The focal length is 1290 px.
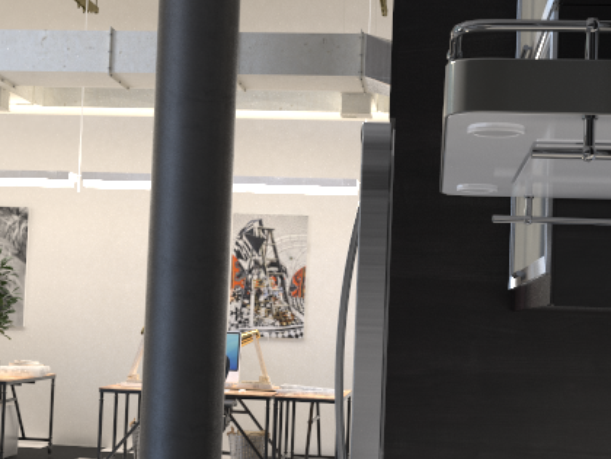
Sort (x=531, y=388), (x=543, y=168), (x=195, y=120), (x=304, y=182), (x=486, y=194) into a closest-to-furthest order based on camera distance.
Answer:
(x=543, y=168) < (x=486, y=194) < (x=531, y=388) < (x=195, y=120) < (x=304, y=182)

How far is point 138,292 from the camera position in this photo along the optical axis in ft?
41.4

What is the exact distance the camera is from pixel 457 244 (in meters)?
2.77

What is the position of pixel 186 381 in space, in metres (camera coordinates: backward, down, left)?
(-7.95, 0.94, 0.73)

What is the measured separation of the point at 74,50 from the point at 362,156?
6.60 metres

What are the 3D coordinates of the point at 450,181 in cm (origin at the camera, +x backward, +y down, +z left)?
(-167, -6, -19)

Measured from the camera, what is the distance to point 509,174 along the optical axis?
1566 mm

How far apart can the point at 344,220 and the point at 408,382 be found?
9.72m

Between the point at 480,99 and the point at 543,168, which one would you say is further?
the point at 543,168

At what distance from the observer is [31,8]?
1293 cm

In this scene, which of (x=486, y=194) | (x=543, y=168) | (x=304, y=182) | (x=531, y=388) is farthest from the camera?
(x=304, y=182)

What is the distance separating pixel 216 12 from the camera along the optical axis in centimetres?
813

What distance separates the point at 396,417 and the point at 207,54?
5.61m

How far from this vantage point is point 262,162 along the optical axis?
41.3 ft

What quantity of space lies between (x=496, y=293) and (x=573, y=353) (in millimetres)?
203

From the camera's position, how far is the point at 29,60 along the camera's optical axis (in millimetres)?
9100

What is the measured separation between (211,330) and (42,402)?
16.8 ft

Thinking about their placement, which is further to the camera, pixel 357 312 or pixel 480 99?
pixel 357 312

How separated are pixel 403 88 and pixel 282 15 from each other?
10.0 metres

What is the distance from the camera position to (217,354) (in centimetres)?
808

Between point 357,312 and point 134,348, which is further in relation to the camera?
point 134,348

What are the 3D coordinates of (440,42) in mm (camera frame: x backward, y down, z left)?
(-2803, -401, -289)

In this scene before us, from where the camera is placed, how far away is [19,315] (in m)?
12.7
